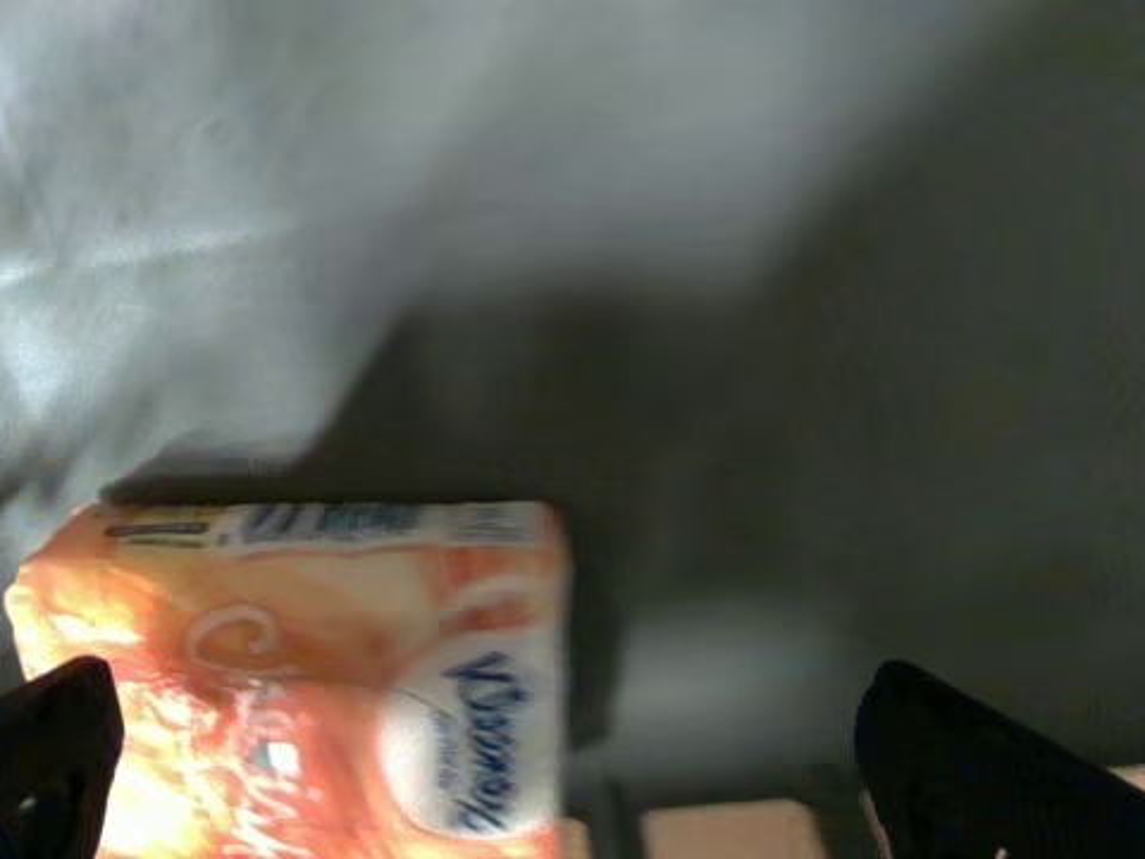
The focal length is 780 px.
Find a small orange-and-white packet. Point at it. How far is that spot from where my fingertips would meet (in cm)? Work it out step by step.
Where the fingertips would meet: at (476, 705), depth ≈ 9.5 cm
Small orange-and-white packet: at (325, 635), depth ≈ 10.1 cm
Forward = object depth − fingertip depth = 10.1 − 9.5 = 0.6 cm
Right of the fingertips ≈ -2.0 cm
Down from the fingertips ≈ -0.7 cm
Distance = √(forward² + right² + down²) = √(0.6² + (-2.0)² + (-0.7)²) = 2.2 cm
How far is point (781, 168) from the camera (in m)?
0.097
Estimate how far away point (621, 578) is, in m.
0.123
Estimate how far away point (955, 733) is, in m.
0.076
